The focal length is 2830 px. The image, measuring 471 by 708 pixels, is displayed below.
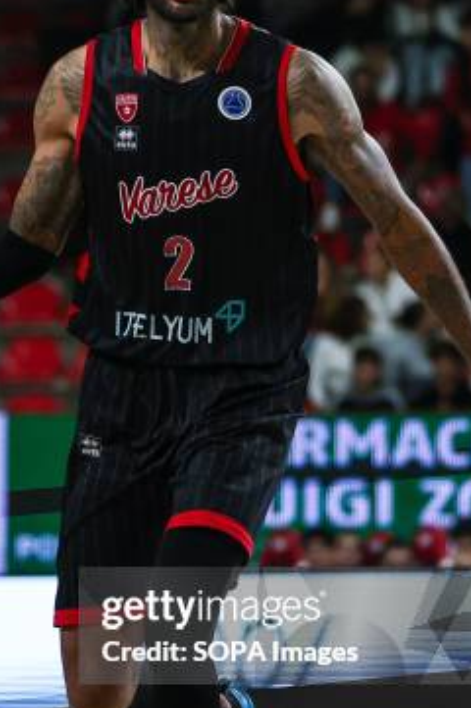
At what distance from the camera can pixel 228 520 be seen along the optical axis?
6049 mm

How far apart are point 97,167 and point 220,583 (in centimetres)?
101

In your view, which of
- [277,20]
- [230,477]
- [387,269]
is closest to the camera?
[230,477]

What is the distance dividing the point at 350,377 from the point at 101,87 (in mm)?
9967

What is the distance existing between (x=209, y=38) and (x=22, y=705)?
23.3 feet

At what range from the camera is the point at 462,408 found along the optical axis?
569 inches

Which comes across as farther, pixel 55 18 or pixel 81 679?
pixel 55 18

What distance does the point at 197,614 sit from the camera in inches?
239

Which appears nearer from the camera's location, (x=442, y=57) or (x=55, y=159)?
(x=55, y=159)

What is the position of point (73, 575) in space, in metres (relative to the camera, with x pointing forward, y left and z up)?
(6.27, 0.36, -0.49)

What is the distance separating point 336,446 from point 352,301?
124 inches

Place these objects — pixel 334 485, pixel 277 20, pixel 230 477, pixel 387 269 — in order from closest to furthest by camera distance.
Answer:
1. pixel 230 477
2. pixel 334 485
3. pixel 387 269
4. pixel 277 20

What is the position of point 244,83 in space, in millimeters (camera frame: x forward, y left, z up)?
(6332, -20, 605)

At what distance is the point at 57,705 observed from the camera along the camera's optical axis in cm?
1298

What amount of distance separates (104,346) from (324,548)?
293 inches

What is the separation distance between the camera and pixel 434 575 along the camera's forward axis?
12393 millimetres

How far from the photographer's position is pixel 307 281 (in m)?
6.35

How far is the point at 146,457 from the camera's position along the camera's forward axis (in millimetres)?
6271

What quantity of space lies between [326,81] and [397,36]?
571 inches

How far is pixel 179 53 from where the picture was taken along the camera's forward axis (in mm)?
6405

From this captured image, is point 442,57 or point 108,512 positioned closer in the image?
point 108,512

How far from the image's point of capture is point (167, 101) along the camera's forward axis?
6.35 m

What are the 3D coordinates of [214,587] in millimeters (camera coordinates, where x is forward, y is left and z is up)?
(6025, 44, -499)
